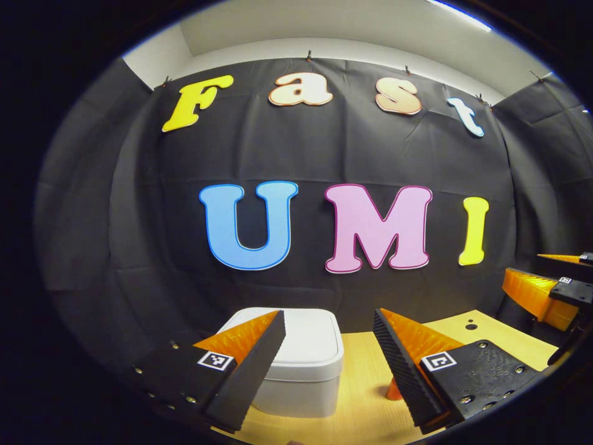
**Need depth of pixel x=370, y=84 from the camera.**
Approx. 22.2in

**Depth to pixel x=220, y=309, please.**
Approx. 25.6in

**How far into the scene is pixel x=350, y=253, counting from the camera?**
Approx. 22.8in

